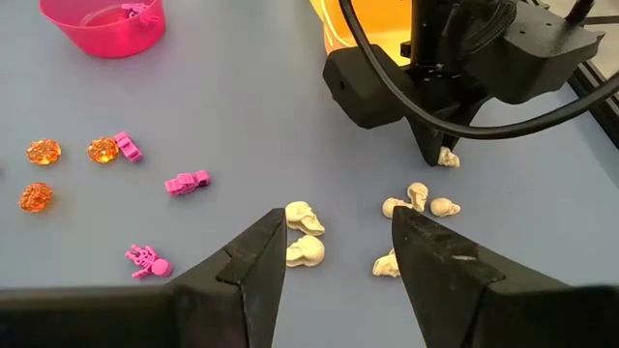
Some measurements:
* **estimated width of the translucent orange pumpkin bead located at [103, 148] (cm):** 2.6
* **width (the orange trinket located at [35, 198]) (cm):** 2.1
